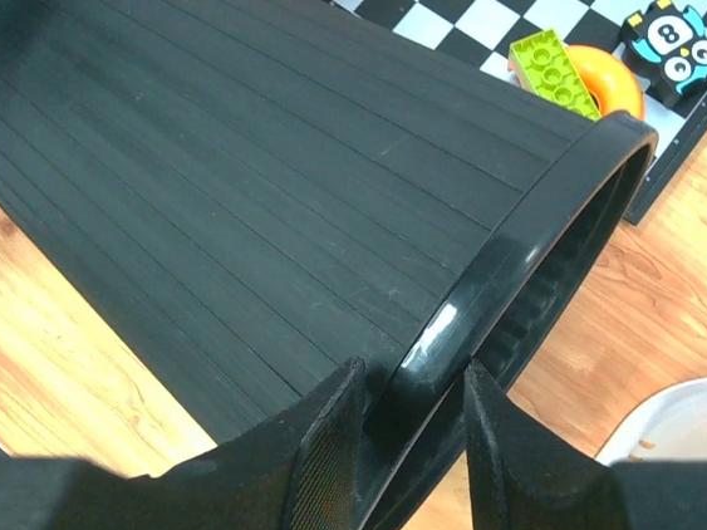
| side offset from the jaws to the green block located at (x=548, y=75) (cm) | 8 right |
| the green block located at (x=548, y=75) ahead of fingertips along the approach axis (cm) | 27 |
